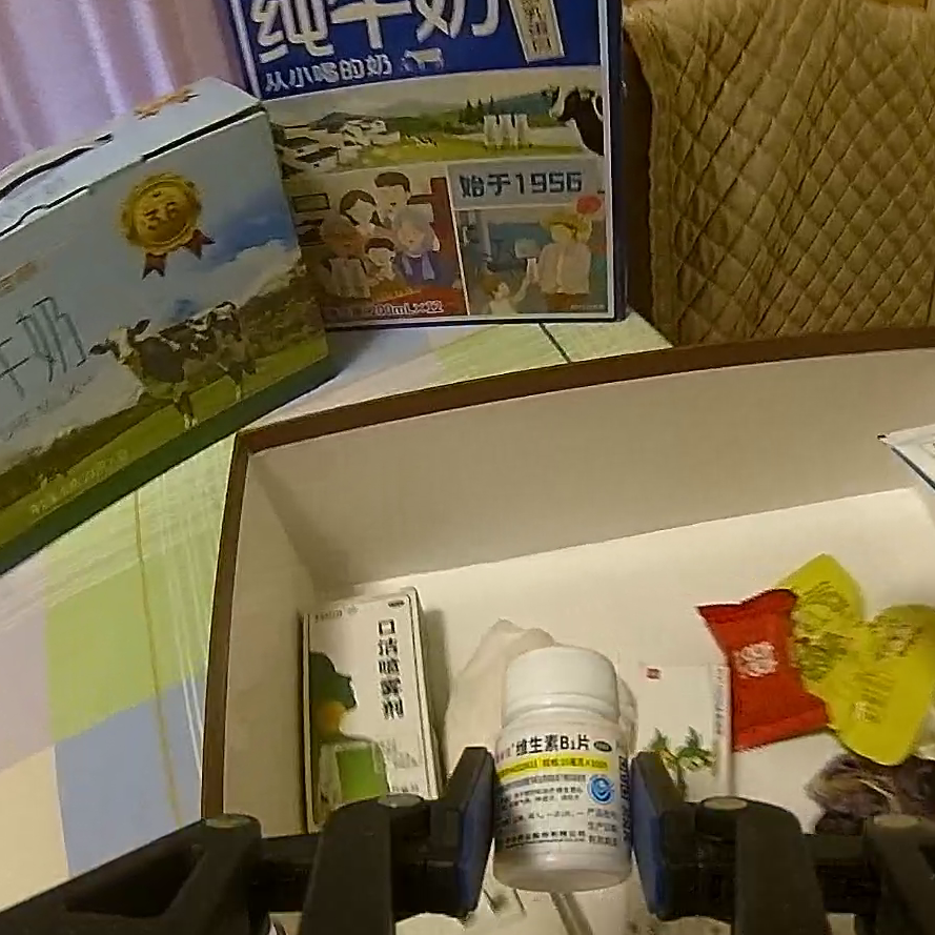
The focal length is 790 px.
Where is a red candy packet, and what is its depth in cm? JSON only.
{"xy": [763, 683], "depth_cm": 32.9}
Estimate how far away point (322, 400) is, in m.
0.491
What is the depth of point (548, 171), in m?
0.430
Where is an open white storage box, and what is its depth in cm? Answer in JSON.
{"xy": [589, 478], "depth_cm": 36.6}
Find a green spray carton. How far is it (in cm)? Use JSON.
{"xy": [368, 709], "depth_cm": 32.3}
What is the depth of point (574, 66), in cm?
37.3
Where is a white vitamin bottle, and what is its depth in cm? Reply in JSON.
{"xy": [563, 751], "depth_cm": 14.4}
